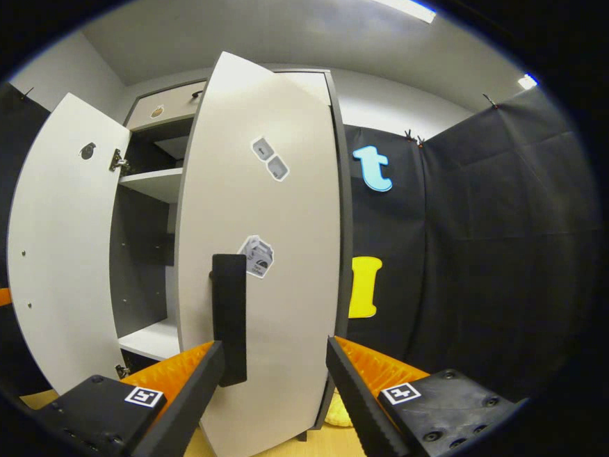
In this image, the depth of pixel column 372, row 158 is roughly 1.21 m.
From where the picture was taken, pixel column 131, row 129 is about 0.38 m away.
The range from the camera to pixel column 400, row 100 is 1.46 m.
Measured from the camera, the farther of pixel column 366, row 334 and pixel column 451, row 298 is pixel column 366, row 334.
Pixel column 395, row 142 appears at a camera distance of 1.27 m.
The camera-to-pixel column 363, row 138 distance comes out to 1.24 m.
